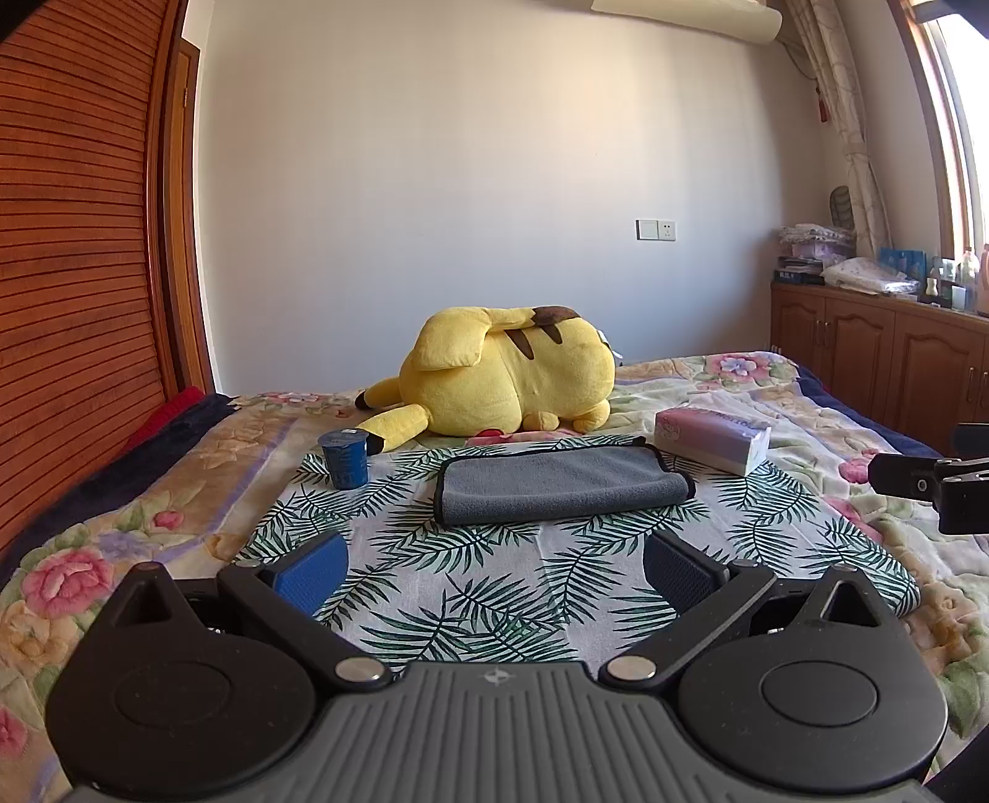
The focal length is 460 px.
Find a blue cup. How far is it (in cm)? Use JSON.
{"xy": [343, 461], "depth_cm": 56.7}
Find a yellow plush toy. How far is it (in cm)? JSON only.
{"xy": [504, 377], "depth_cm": 78.3}
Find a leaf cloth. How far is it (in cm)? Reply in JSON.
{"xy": [470, 593], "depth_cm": 38.0}
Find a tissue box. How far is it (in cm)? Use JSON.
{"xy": [711, 442], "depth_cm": 57.5}
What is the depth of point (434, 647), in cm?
31.8
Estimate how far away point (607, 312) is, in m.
1.795
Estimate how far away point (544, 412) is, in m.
0.809
